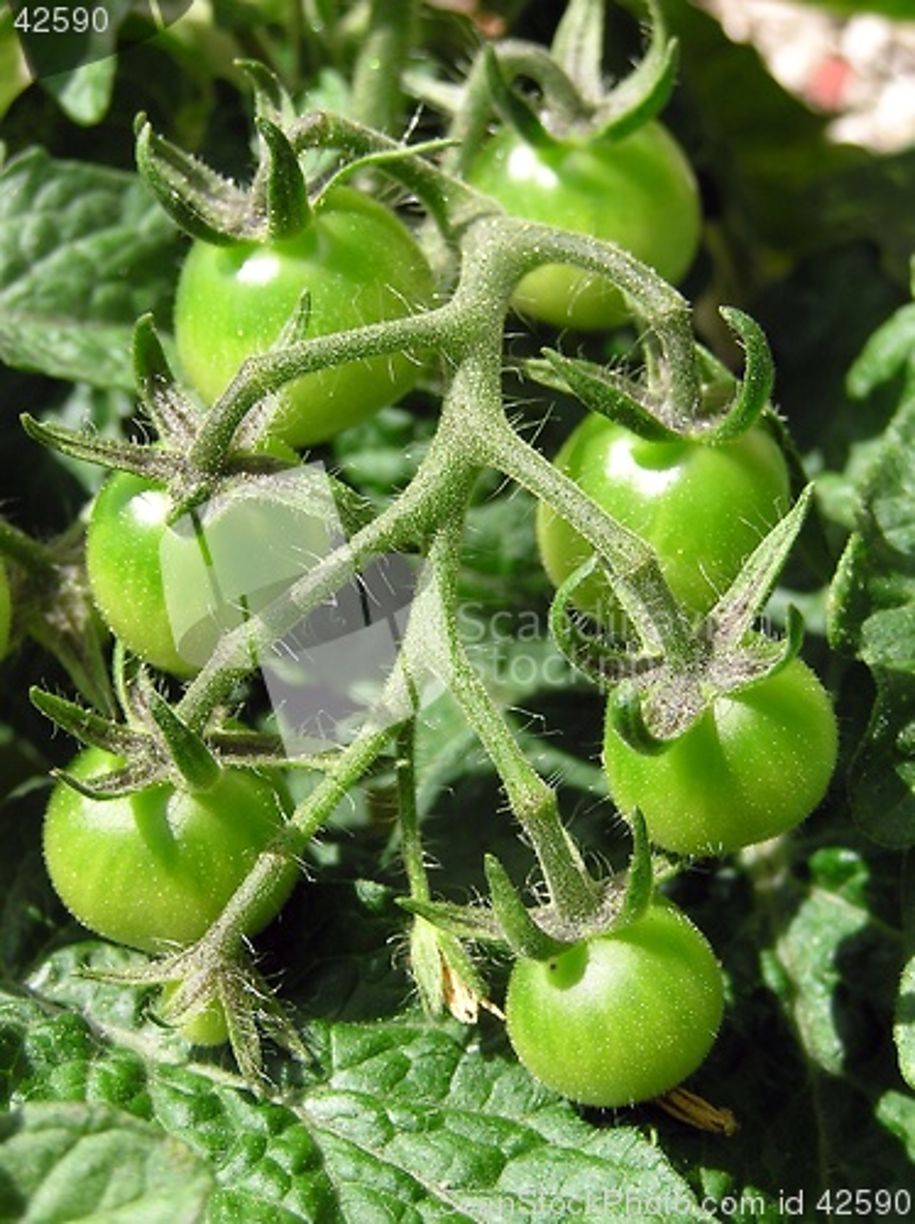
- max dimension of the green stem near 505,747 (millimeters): 35
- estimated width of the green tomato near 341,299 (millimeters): 25
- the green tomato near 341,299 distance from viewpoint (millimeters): 241
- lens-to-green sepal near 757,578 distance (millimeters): 224
